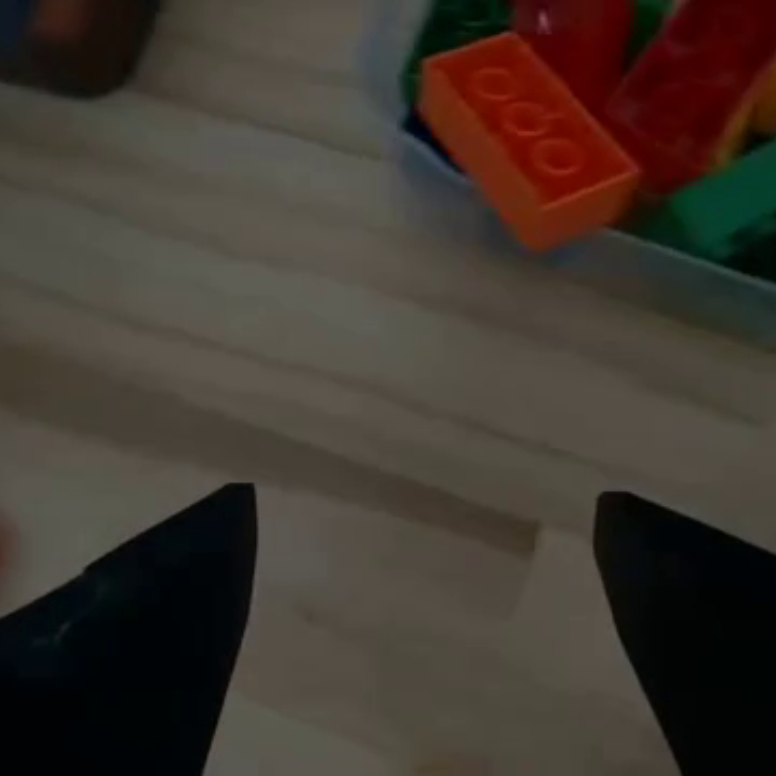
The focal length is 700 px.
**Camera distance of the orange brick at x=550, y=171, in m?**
I'd say 0.189 metres.

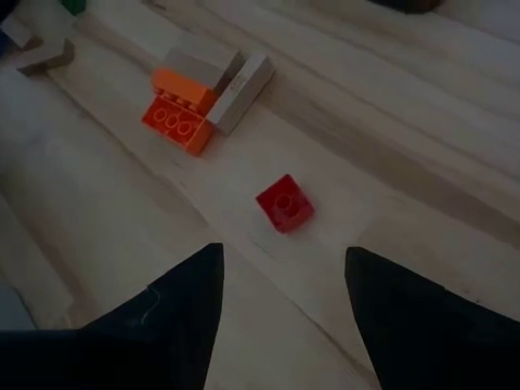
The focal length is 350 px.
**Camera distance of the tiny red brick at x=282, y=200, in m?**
I'd say 0.266 metres.

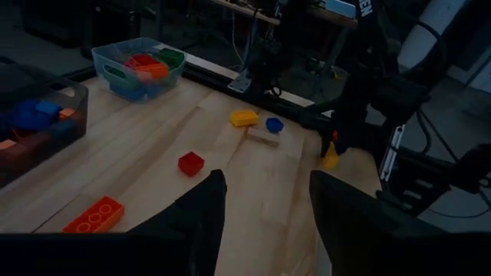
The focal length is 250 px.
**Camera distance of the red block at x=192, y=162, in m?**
I'd say 0.424 metres.

